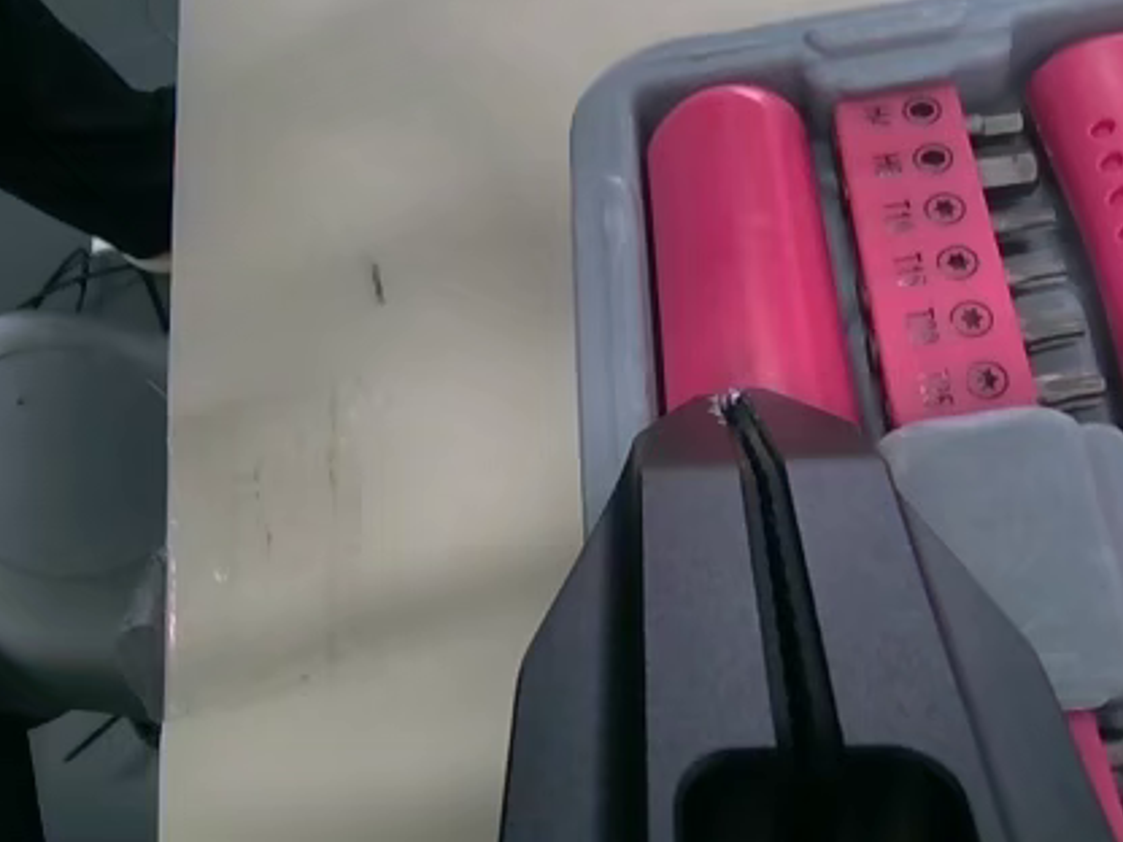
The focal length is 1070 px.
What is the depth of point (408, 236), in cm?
15.7
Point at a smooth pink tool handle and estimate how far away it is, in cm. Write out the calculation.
Position in the image: (746, 249)
Edges: (654, 264), (826, 250)
Size in the image = sqrt((826 - 654)^2 + (264 - 250)^2) = 173 px
Actual size ≈ 2.1 cm
Depth = focal length * actual size / size in the image = 1070 * 2.1 / 173 = 13.0 cm
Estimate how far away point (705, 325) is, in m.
0.12
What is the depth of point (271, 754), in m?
0.13
